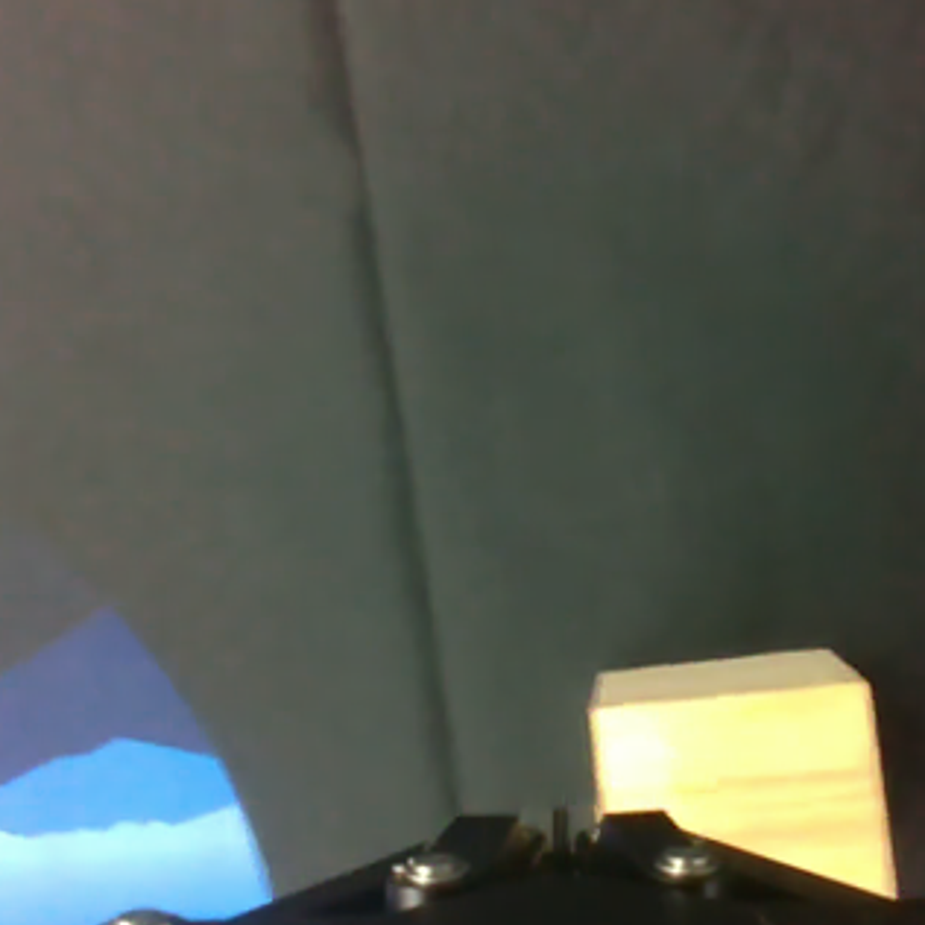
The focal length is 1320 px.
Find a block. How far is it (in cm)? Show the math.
Location: (730, 739)
Endpoints: (597, 800), (880, 768)
Size in pixels = √((880 - 597)² + (800 - 768)²) = 285 px
True size ≈ 6.1 cm
Distance from the camera = focal length · true size / size in pixels = 1320 · 6.1 / 285 = 28.3 cm
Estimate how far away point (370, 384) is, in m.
0.353
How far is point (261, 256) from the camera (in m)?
0.355
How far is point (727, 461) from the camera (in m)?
0.347
